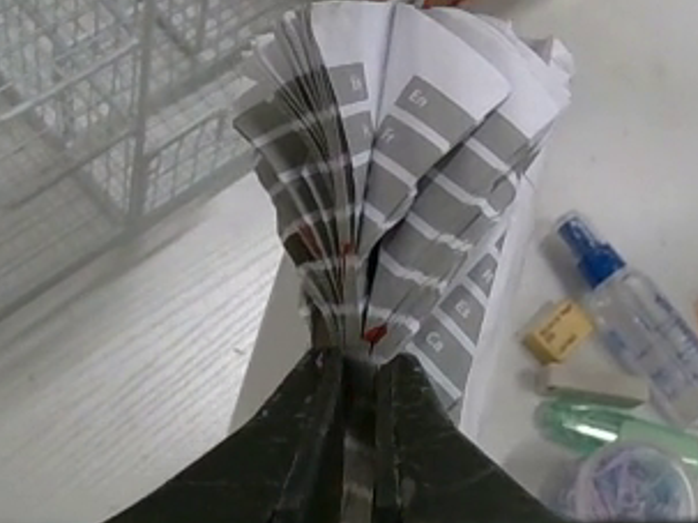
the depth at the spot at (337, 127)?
Approx. 13.8 cm.
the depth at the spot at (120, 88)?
Approx. 47.4 cm.
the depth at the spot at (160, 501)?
Approx. 8.7 cm.
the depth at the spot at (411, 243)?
Approx. 14.3 cm.
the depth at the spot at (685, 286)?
Approx. 50.4 cm.
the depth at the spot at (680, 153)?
Approx. 54.3 cm.
